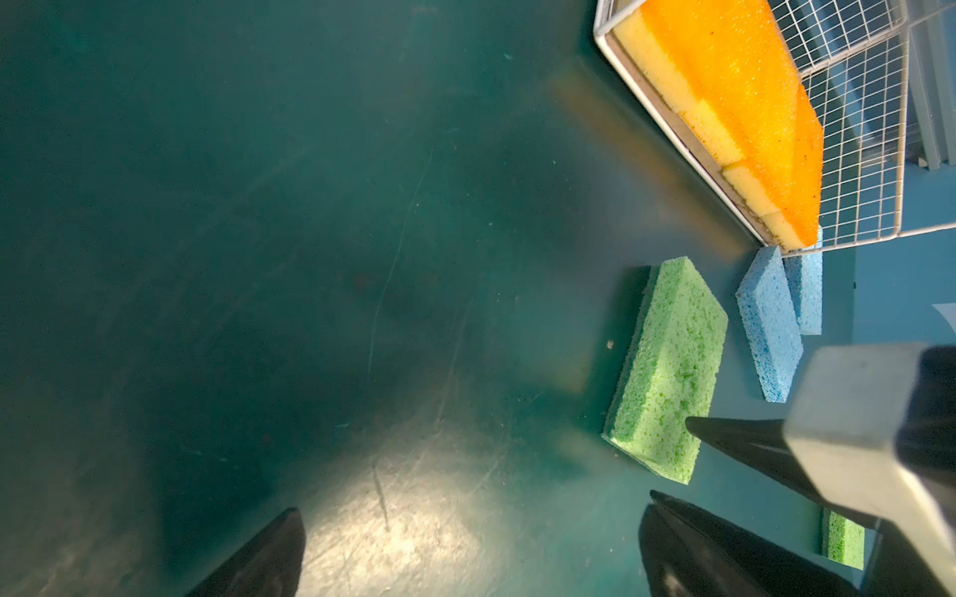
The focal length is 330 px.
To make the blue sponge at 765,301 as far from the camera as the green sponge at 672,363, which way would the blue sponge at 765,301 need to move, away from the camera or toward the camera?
toward the camera
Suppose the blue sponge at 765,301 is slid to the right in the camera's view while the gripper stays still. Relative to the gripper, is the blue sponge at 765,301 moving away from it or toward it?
away from it
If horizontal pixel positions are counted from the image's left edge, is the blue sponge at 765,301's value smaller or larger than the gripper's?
larger
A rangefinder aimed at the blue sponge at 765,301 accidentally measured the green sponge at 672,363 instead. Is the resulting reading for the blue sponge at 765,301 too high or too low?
too low
